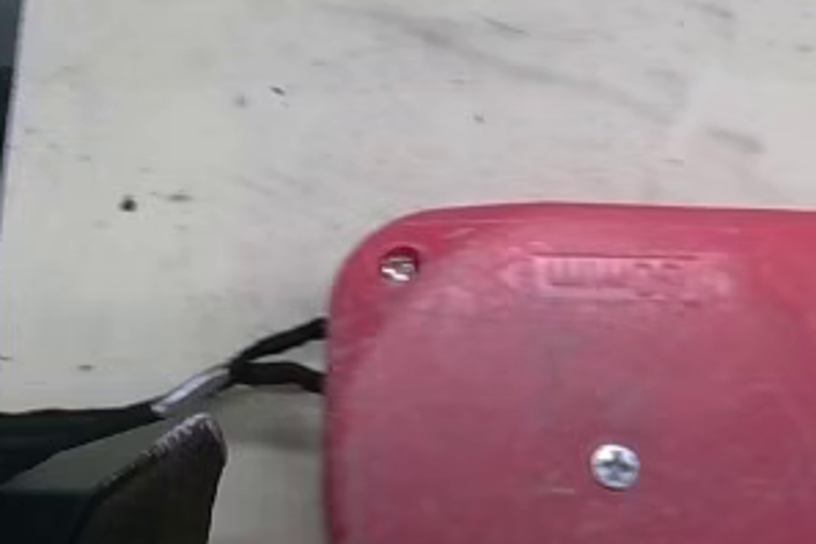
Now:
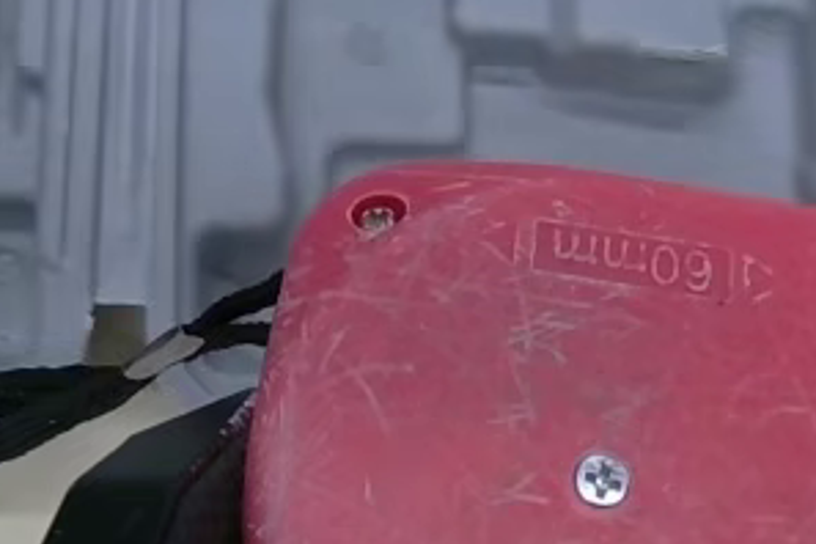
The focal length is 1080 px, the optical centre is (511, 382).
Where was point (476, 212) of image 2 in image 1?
moved
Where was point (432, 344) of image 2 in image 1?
moved
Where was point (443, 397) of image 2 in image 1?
moved
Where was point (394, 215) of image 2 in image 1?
moved
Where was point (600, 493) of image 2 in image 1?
moved
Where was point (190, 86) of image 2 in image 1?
out of view
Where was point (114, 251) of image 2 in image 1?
out of view
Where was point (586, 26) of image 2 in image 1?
out of view
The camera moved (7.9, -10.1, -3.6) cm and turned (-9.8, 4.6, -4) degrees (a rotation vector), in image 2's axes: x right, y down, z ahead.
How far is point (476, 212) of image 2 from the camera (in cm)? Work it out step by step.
Same point in image 1: it moved, so can't triangulate
Depth ≈ 9.3 cm
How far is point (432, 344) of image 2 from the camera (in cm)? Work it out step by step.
Same point in image 1: it moved, so can't triangulate
Depth ≈ 8.8 cm
